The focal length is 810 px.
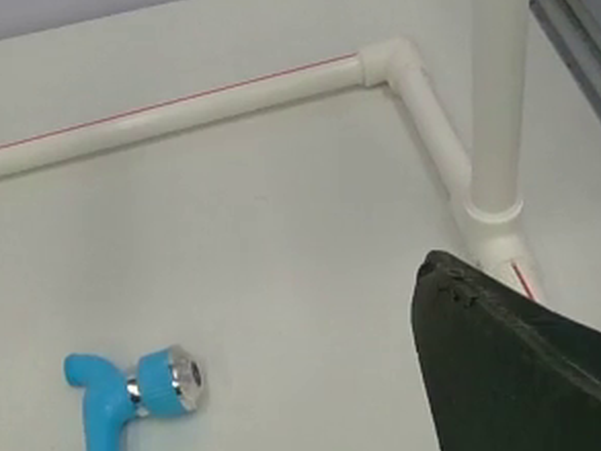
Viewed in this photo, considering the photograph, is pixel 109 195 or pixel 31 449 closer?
pixel 31 449

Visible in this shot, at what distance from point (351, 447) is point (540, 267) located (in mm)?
164

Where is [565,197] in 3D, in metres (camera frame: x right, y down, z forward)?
(0.171, -0.019, 0.550)

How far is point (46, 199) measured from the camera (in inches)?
23.78

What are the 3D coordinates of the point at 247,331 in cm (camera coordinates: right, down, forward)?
(-3.5, 6.6, 50.9)

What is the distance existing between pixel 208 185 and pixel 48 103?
19.4 centimetres

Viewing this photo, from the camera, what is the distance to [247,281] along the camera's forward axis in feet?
1.750

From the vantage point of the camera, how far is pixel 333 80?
0.642 m

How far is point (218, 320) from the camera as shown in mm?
517

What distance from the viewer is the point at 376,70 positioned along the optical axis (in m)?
0.637

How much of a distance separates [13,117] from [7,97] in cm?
3.4

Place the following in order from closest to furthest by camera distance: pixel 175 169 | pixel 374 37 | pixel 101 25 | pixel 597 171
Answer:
pixel 597 171 < pixel 175 169 < pixel 374 37 < pixel 101 25

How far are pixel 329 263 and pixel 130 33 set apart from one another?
334 millimetres

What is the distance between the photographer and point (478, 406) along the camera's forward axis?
0.120m

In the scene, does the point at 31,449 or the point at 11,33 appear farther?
the point at 11,33

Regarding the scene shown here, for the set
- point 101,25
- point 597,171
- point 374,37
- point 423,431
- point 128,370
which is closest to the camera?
point 423,431

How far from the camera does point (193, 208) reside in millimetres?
581

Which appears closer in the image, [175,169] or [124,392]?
[124,392]

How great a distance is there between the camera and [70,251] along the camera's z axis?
1.865ft

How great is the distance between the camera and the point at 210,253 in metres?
0.552

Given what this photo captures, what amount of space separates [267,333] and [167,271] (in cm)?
8.8

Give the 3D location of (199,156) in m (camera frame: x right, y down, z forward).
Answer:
(-0.078, -0.053, 0.614)

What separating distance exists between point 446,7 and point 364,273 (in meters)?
0.289
